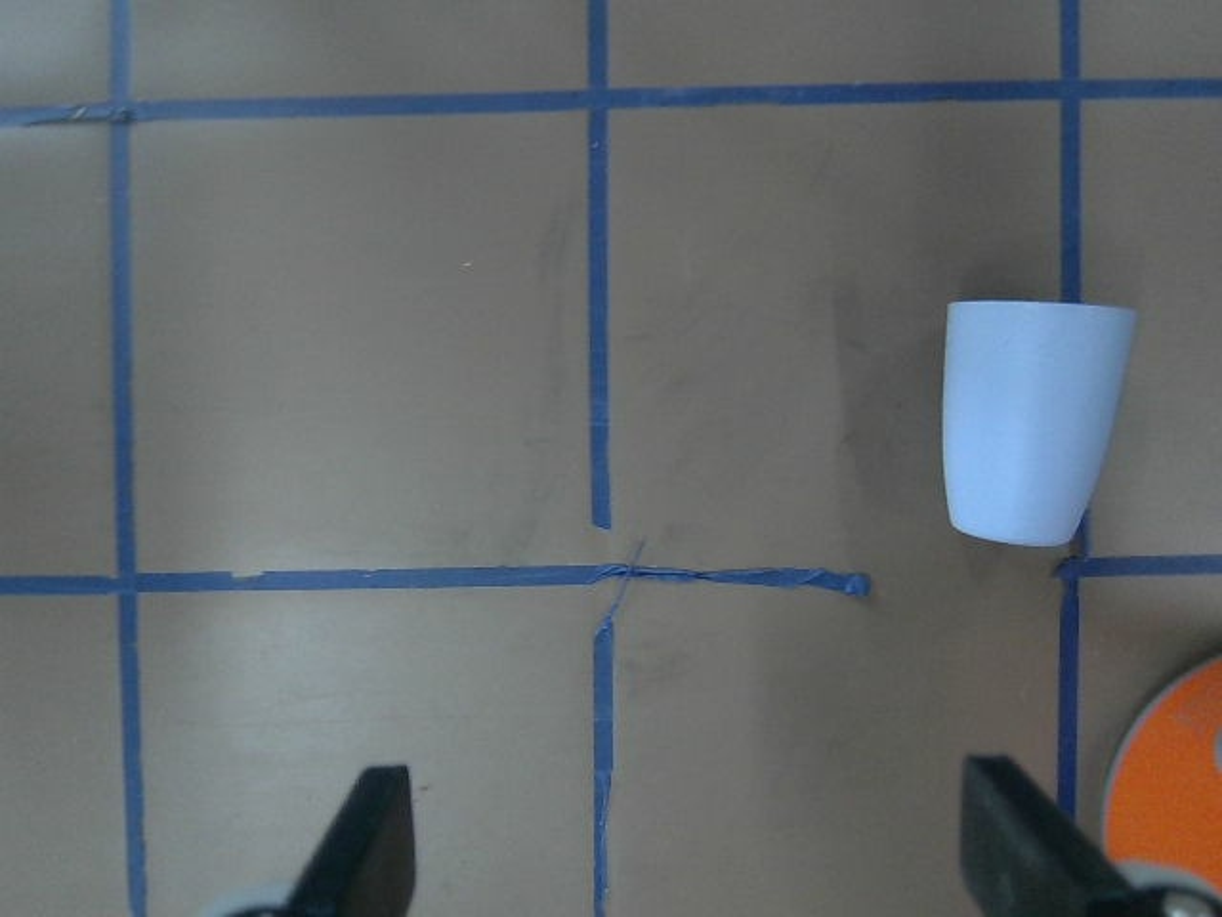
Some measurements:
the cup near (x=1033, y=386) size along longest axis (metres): 0.11
